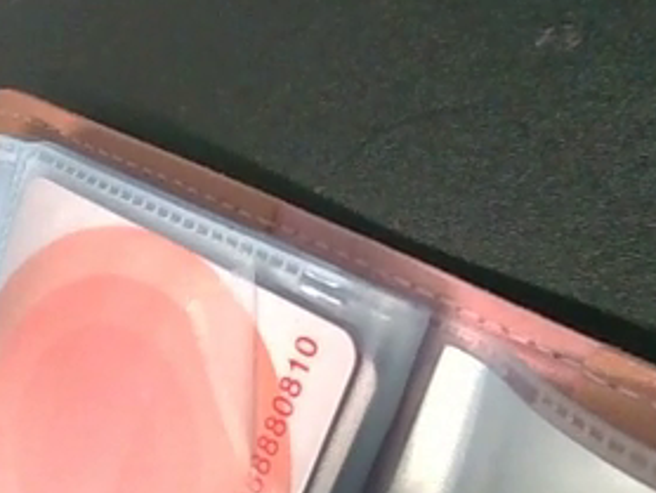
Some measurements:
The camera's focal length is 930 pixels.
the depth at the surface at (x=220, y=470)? 9.7 cm from the camera.
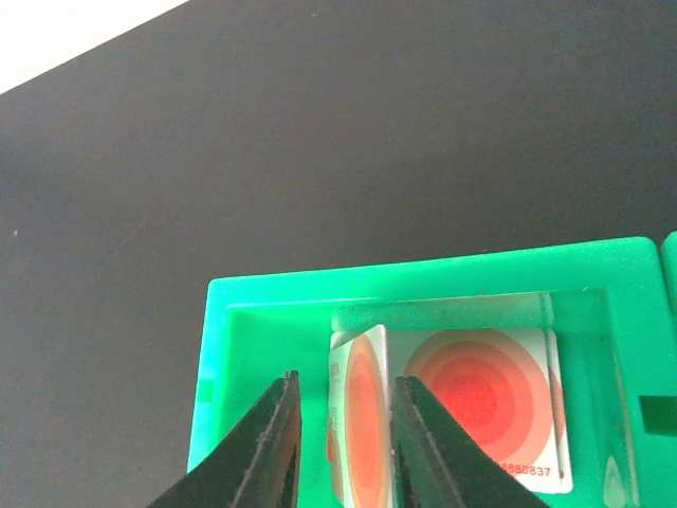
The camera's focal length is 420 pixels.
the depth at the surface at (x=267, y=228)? 23.5 cm from the camera.
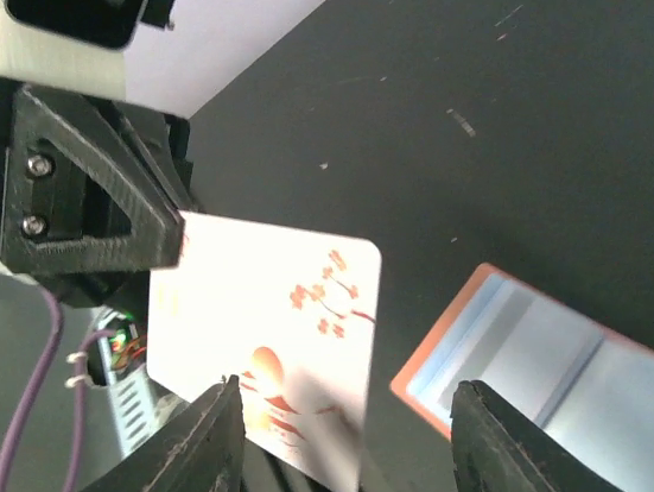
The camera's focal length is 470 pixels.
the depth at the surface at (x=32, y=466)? 41.1 cm from the camera.
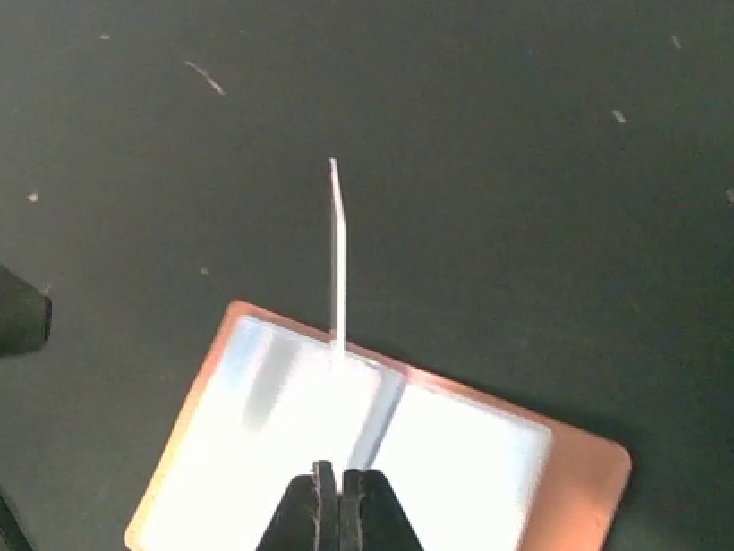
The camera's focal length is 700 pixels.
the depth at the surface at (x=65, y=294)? 34.8 cm from the camera.
